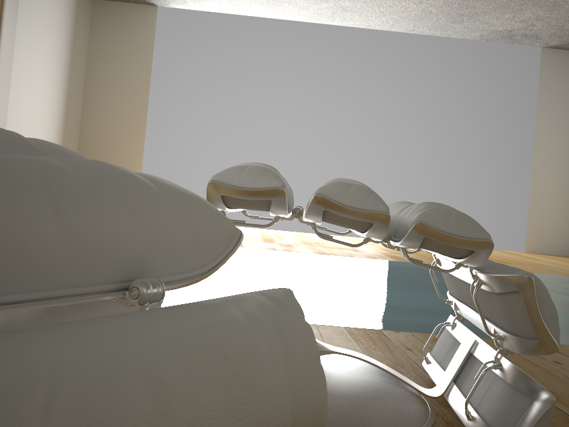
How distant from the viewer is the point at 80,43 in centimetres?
636

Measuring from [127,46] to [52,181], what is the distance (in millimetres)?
6769

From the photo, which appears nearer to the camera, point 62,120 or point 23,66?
point 23,66

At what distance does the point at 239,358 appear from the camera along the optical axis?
38cm

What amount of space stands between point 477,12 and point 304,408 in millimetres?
6311

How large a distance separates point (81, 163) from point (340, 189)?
20.9 inches

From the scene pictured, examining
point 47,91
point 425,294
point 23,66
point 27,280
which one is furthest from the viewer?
point 47,91

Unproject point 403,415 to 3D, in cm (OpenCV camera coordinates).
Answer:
(21, 35, 106)

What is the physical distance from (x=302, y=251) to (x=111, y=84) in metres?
3.56

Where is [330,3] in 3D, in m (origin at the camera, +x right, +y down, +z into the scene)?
(0.48, -2.19, 6.11)

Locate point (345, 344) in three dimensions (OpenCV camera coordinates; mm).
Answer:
(164, 355, 1638)

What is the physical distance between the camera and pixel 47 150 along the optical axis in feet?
1.92

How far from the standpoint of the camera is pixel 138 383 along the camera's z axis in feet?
1.04

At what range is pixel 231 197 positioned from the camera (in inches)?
37.1

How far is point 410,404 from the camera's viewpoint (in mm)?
1106

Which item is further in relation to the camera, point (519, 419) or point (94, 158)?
point (94, 158)

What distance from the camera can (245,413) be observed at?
37 cm

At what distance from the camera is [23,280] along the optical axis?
37 cm

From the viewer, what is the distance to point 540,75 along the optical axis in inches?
279

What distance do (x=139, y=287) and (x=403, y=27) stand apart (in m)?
6.82

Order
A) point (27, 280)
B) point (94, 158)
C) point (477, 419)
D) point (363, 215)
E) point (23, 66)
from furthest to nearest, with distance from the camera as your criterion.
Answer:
point (94, 158), point (23, 66), point (477, 419), point (363, 215), point (27, 280)

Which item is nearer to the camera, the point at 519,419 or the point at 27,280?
the point at 27,280

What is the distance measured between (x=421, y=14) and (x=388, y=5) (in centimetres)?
42
